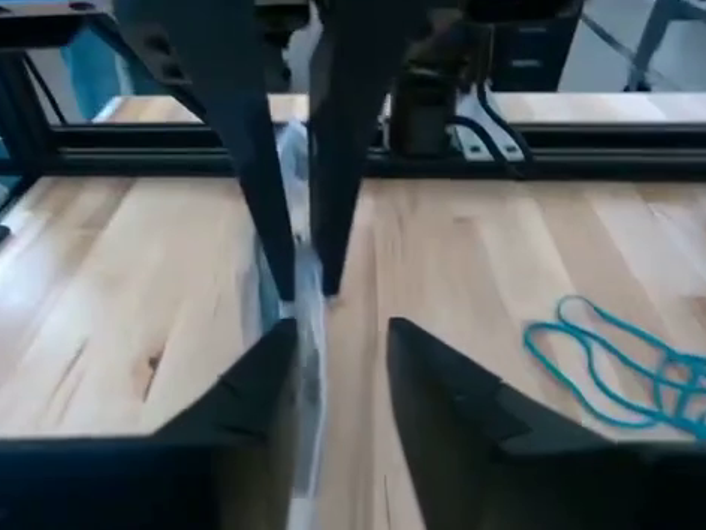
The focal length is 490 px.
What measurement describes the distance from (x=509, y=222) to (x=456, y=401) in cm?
34.3

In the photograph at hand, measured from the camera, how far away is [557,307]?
1.064 ft

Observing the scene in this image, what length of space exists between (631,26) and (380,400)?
3356 millimetres

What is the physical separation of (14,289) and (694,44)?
9.123 ft

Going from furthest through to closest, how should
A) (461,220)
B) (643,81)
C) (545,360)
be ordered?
1. (643,81)
2. (461,220)
3. (545,360)

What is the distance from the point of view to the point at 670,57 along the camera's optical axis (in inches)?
91.55

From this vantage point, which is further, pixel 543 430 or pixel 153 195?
pixel 153 195

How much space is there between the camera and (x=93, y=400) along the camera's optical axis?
0.260 m

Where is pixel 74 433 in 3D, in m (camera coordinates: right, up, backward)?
(-0.149, -0.090, -0.245)

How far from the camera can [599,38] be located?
2818mm

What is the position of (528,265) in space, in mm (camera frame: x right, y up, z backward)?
(123, 0, -356)

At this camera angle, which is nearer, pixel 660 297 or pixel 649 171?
pixel 660 297

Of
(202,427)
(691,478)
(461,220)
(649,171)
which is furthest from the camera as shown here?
(649,171)

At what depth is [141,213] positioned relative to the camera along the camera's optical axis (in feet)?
1.295

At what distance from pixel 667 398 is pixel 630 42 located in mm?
3028

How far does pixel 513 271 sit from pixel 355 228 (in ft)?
0.395

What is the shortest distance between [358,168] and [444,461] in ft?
0.241

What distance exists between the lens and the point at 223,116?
11.2cm

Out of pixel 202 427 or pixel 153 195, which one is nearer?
pixel 202 427

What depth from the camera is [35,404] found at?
10.05 inches

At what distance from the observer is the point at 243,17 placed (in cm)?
10.0

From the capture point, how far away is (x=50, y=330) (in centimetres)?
29.6

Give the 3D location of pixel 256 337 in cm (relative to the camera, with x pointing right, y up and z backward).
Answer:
(-6.1, -4.5, -29.8)
